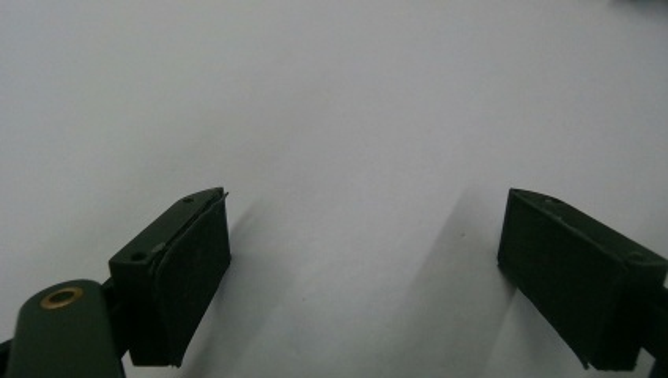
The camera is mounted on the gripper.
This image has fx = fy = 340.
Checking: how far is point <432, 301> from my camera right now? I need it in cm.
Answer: 9.5 cm
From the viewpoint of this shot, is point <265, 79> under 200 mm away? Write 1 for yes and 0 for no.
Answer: 1
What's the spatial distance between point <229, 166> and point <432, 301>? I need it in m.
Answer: 0.077 m
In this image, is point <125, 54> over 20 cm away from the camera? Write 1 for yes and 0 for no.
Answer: 0
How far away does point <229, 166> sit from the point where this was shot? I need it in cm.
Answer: 11.6 cm
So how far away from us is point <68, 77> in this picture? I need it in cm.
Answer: 13.5 cm
